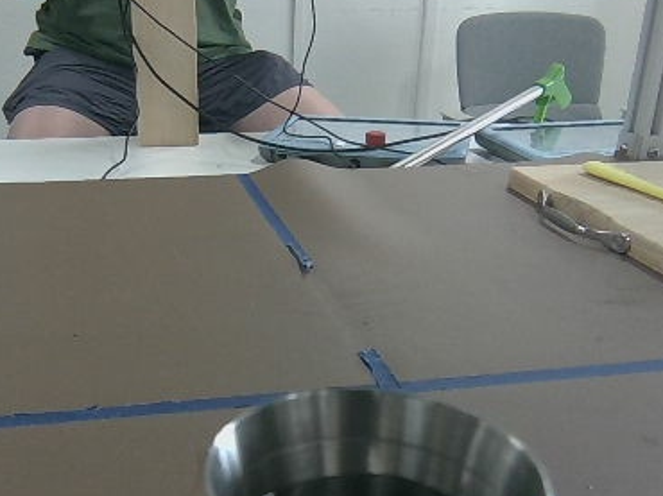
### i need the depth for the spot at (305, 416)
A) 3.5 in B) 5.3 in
B

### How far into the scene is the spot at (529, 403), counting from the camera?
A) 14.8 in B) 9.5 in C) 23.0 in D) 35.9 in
A

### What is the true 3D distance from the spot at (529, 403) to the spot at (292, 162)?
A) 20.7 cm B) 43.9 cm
B

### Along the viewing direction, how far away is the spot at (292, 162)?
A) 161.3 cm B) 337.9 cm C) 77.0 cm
C

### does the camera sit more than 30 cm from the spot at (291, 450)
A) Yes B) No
B

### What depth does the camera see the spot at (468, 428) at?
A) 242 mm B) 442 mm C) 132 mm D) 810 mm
C

